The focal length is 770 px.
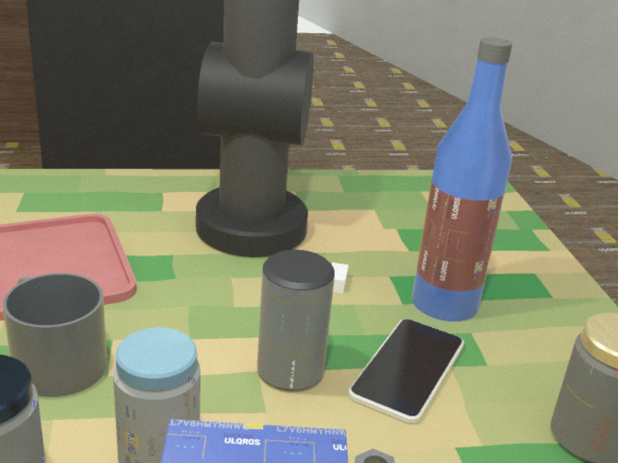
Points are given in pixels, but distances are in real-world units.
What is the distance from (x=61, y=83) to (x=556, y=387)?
1.875m

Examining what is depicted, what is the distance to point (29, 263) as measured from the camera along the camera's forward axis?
0.886m

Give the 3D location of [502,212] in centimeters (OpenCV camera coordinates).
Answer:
(27.4, -2.7, 110.4)

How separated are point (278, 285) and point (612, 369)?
28.4cm

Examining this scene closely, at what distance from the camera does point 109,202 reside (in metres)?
1.039

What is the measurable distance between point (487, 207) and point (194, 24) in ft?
5.382

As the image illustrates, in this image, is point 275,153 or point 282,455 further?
point 275,153

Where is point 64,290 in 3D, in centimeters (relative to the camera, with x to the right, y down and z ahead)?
(-23.8, 5.8, 74.4)

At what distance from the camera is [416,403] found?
721 millimetres

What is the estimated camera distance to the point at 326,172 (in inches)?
46.43

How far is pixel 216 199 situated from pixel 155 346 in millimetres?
423

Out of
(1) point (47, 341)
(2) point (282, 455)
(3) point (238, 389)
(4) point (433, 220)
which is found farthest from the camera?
(4) point (433, 220)

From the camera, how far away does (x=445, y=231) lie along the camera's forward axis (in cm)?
80.9

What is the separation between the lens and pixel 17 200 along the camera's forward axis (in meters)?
1.023

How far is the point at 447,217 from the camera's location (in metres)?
0.802

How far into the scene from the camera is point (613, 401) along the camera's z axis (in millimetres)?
645
